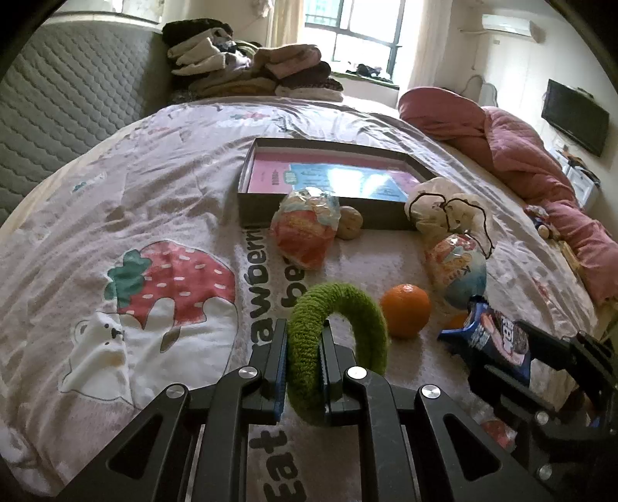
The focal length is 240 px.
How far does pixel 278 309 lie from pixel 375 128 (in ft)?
2.279

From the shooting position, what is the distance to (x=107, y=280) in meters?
0.150

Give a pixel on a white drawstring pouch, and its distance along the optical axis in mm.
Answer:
(444, 211), 222 mm

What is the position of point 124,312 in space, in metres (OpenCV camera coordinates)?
(-0.139, 0.037, 0.141)

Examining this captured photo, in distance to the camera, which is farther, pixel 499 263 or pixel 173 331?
pixel 499 263

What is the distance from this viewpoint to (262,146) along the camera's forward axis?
38.2cm

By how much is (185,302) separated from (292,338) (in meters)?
0.099

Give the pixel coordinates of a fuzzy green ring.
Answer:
(340, 340)

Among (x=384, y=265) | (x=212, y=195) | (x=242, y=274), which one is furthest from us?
(x=212, y=195)

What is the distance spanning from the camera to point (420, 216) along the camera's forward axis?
0.746ft

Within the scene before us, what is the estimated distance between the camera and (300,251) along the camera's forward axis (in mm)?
183

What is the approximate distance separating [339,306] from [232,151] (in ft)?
1.206

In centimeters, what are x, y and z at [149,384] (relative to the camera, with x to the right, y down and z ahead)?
(-10.0, 7.6, 11.4)

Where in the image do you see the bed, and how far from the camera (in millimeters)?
[116,185], 265 millimeters

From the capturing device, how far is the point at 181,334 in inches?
5.58

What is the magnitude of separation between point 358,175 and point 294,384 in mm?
333

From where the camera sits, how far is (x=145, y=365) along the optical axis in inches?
4.80

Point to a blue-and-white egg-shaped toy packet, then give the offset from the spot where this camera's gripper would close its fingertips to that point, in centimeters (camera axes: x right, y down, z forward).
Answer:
(458, 268), offset (12.2, -3.1, 3.1)

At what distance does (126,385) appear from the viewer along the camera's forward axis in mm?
108

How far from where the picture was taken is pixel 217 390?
2.69 inches

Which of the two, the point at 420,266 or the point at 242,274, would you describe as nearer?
the point at 242,274

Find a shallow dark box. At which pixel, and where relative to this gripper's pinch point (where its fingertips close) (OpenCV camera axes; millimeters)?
[384, 214], offset (84, -89, 110)

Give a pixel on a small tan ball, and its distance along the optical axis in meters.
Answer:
(350, 228), 0.222 meters
